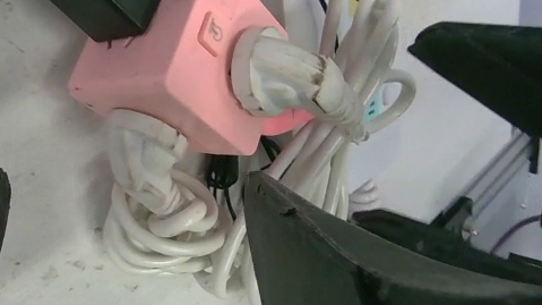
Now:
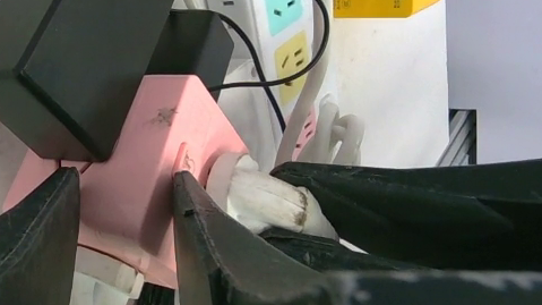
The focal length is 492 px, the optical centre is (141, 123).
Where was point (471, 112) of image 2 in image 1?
hidden
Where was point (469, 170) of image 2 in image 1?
moved
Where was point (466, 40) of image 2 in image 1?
hidden
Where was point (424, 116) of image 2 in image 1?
hidden
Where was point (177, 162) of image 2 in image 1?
moved
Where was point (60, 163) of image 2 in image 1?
moved
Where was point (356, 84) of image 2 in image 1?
hidden
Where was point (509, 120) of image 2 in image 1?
out of view
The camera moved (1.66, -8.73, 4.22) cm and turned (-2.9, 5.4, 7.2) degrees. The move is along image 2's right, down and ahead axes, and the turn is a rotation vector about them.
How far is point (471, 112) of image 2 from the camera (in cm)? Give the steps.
In image 1: hidden, so can't triangulate
Estimated depth ≈ 66.0 cm
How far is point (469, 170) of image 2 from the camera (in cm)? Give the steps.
In image 1: it moved, so can't triangulate
Estimated depth ≈ 15.5 cm
